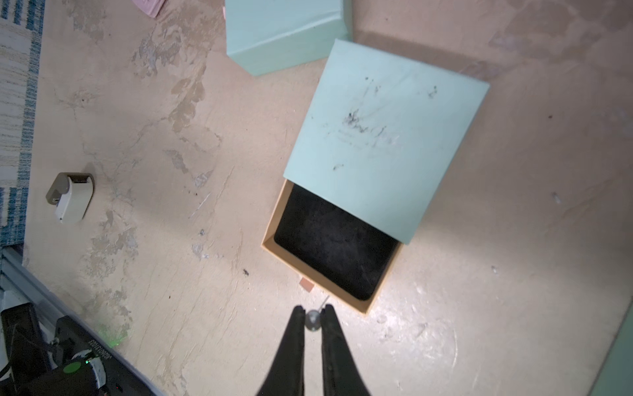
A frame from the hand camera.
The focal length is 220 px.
which is deeper the earrings @ (x=313, y=321) or the mint jewelry box @ (x=383, y=136)
mint jewelry box
What's the distance to the spot at pixel (x=488, y=269) from the camera position in cm? Leave out the unit.
14.8
For this image, determine the depth of the spot at pixel (x=336, y=327). Report lengths in cm. Leave out the unit.
8.1
